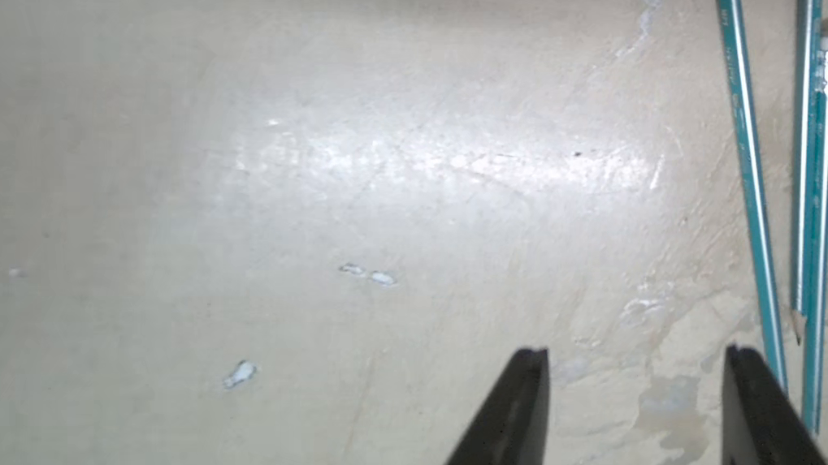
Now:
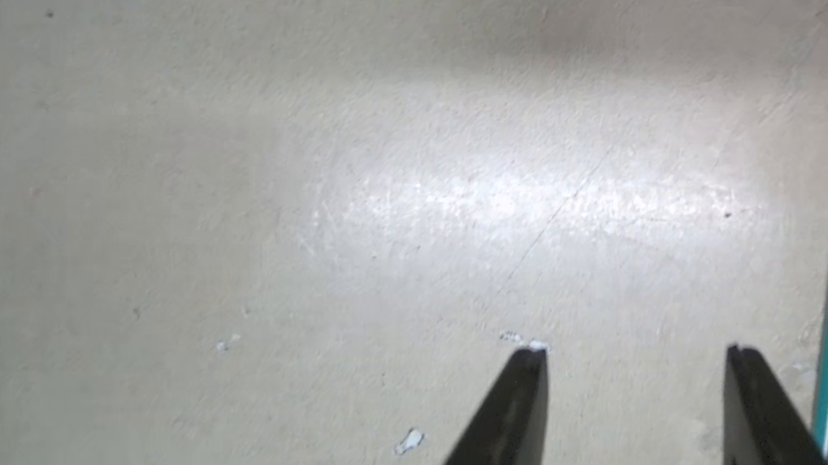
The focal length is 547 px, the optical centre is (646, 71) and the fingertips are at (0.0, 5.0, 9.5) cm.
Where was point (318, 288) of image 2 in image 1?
[130, 213]
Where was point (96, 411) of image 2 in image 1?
out of view
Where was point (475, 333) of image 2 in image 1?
[313, 264]
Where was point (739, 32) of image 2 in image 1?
out of view
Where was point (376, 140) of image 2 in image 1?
[197, 58]
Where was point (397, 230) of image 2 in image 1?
[223, 154]
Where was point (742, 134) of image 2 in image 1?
[593, 75]
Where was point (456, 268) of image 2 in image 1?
[290, 196]
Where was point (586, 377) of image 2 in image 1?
[432, 310]
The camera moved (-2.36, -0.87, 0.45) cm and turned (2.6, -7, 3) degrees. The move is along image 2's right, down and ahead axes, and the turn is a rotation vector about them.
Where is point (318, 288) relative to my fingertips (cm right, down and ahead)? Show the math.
In image 1: (130, 213)
Lens distortion: small
Without the rotation = (130, 213) rotated by (-2.6, 7, -3) degrees = (246, 248)
Disparity in x = 246 - 318 = -72 px
Pixels from centre = 246 - 646 = -400 px
Depth = (focal length * move right - pixels from centre * move ahead) / disparity = (547 * (-2.36) - (-400) * 0.45) / (-72) = (-1290.92 - (-180)) / (-72) = -1110.92 / (-72) = 15.4 cm
Right of the camera ≈ -9.2 cm
Down from the camera ≈ 5.7 cm
From the fingertips = (right, down, depth) - fingertips = (-9.2, 5.7, 15.4) - (0.0, 5.0, 9.5) = (-9.2, 0.7, 5.9) cm
If I closed now, would that point be between the fingertips? no
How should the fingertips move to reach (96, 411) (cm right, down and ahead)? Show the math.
In image 1: out of view, so can't triangulate
Depth by eye ≈ 15.6 cm
Right of the camera ≈ -15.7 cm
Down from the camera ≈ 9.1 cm
From the fingertips = (right, down, depth) - fingertips = (-15.7, 9.1, 15.6) - (0.0, 5.0, 9.5) = (-15.7, 4.1, 6.1) cm
If I closed now, would that point be between the fingertips? no
